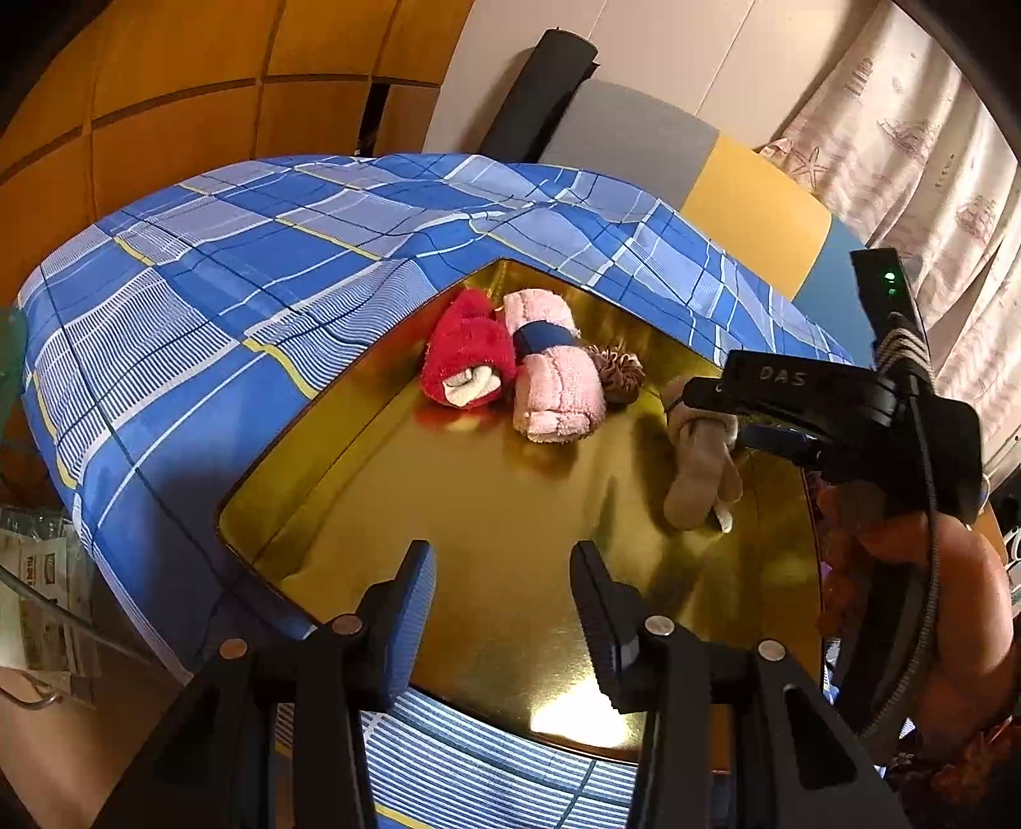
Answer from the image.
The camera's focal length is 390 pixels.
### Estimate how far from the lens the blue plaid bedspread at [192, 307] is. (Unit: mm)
Approx. 217 millimetres

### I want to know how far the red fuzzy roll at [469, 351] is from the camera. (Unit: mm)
Approx. 224 millimetres

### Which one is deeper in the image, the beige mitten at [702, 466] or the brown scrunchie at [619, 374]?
The brown scrunchie

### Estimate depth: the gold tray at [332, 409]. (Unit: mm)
Approx. 158 millimetres

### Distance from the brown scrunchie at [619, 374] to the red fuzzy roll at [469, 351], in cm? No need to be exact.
Approx. 11 centimetres

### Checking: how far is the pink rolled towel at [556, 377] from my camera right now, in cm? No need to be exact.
Approx. 21 centimetres

